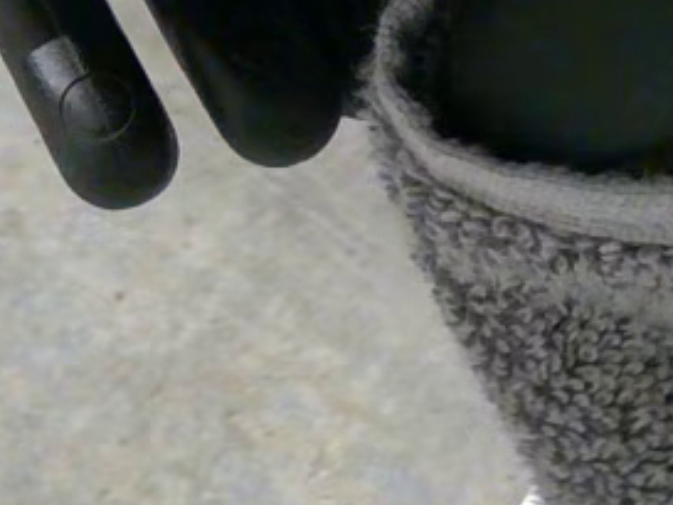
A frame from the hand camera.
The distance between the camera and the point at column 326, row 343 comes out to sixty-nine centimetres.
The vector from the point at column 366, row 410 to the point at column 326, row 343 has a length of five centimetres.
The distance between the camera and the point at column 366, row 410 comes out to sixty-nine centimetres.
